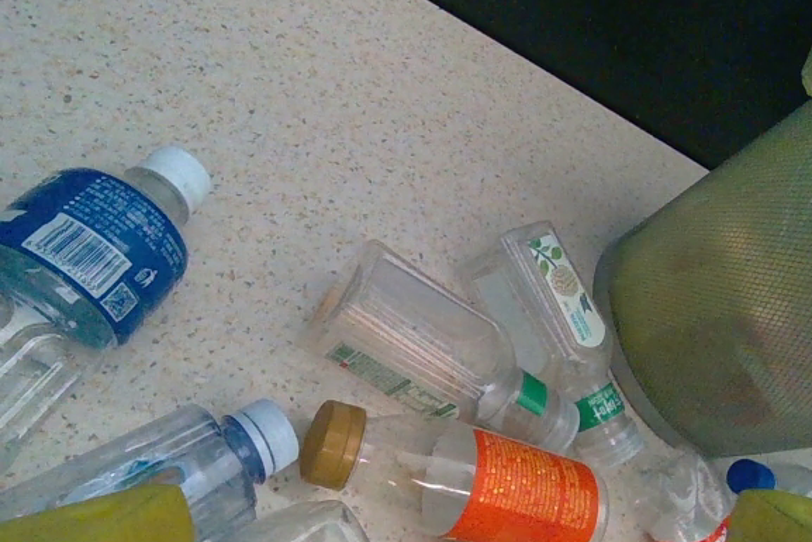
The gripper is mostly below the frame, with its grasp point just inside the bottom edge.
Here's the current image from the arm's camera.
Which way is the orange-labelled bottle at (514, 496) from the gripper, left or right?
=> The orange-labelled bottle at (514, 496)? right.
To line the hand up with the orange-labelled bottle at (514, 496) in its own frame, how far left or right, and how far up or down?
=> Move 2.7 centimeters right and 12.6 centimeters down.
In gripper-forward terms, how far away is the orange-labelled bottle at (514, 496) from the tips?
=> Roughly 12.9 centimeters ahead of the tips.
